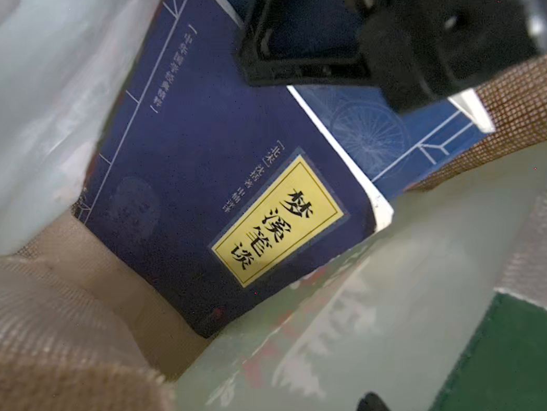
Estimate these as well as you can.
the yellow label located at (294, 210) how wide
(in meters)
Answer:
0.034
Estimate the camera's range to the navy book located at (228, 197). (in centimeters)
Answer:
19.2
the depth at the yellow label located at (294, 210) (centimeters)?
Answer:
18.0
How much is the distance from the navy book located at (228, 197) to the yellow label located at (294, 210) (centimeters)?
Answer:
3.8
